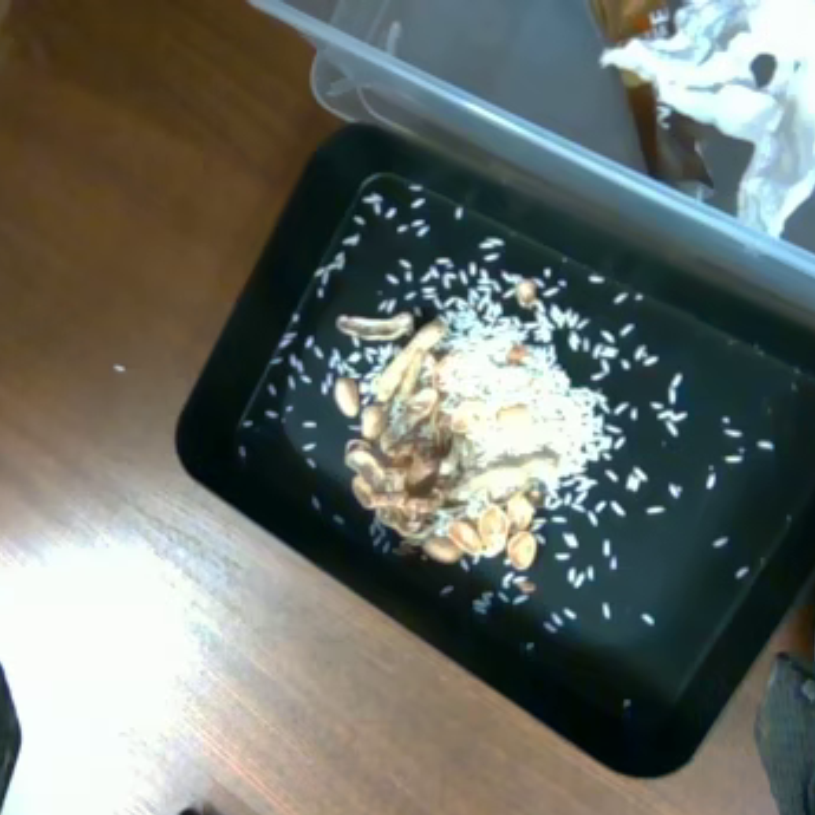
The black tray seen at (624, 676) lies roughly 0.28 m from the fingertips.
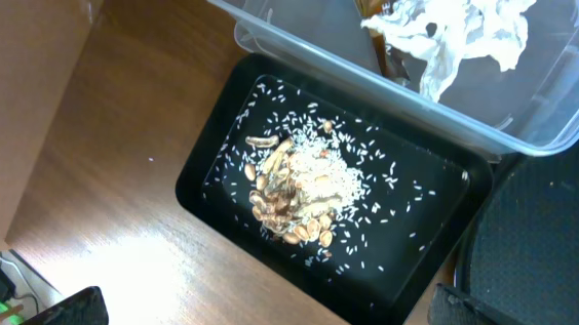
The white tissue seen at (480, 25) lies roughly 0.31 m from the fingertips.
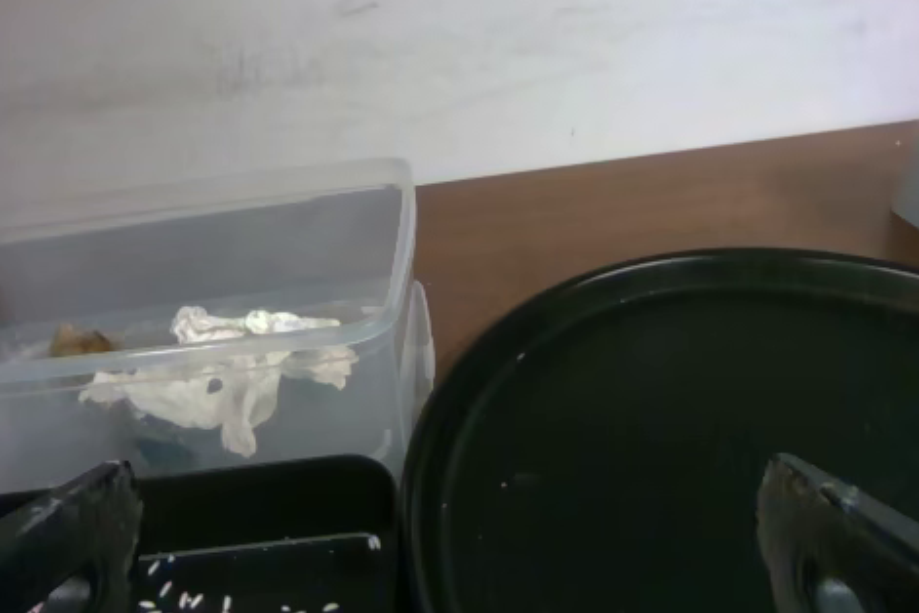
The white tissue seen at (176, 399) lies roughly 0.20 m from the fingertips.
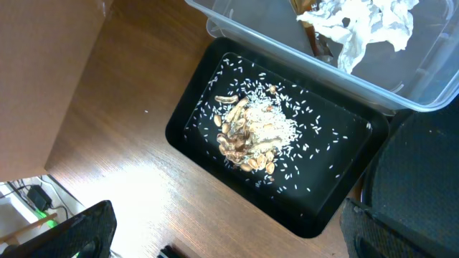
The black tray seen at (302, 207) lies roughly 0.28 m from the fingertips.
